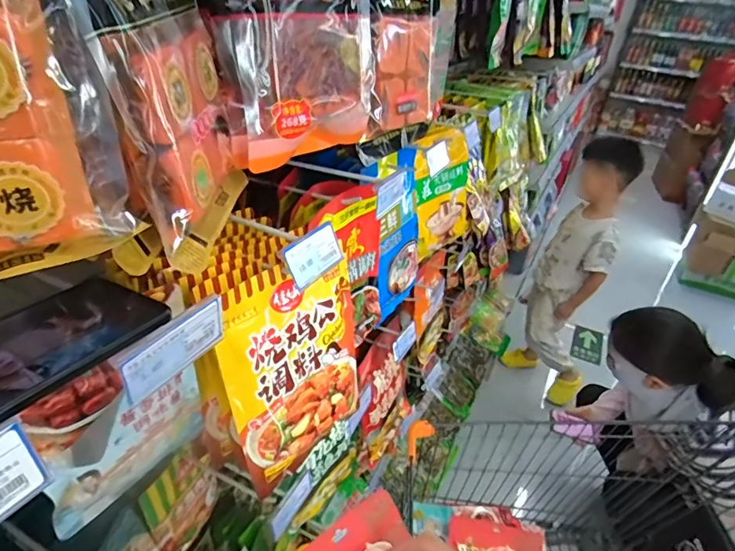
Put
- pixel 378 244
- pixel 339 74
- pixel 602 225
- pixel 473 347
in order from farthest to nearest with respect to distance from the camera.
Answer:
1. pixel 473 347
2. pixel 602 225
3. pixel 378 244
4. pixel 339 74

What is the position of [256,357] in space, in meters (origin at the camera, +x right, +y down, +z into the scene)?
(-0.110, 0.082, 0.457)

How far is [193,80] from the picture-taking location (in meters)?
0.346

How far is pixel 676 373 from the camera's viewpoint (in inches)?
43.69

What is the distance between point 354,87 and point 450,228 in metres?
0.559

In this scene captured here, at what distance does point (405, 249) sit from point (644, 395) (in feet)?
2.706

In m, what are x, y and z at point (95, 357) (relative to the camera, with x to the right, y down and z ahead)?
(-0.160, 0.048, 0.273)

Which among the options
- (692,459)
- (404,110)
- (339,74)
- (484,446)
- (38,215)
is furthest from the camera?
(692,459)

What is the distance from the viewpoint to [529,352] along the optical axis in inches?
88.98

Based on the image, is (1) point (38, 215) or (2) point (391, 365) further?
(2) point (391, 365)

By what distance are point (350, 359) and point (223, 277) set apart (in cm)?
20.7

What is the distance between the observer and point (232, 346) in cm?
43.7

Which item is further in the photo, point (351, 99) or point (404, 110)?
point (404, 110)

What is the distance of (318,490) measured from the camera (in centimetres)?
87.2

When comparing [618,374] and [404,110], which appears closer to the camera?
[404,110]

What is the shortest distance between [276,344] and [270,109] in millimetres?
230

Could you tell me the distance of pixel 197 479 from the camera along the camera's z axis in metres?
0.741

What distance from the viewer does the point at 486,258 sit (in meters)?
1.720

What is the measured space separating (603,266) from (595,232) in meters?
0.145

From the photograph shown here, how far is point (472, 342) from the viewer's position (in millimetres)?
2085

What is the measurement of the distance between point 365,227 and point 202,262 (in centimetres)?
35.8

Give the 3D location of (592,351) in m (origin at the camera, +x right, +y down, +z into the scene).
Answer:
(1.236, 0.419, 2.451)

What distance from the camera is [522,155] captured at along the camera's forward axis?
171.1 centimetres
